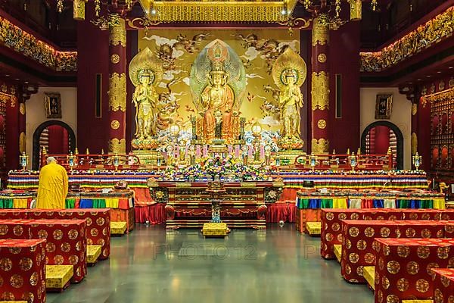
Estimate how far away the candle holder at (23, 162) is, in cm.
942.2
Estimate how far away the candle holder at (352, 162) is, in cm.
963.3
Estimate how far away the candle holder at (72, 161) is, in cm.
974.2
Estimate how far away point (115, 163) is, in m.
9.85
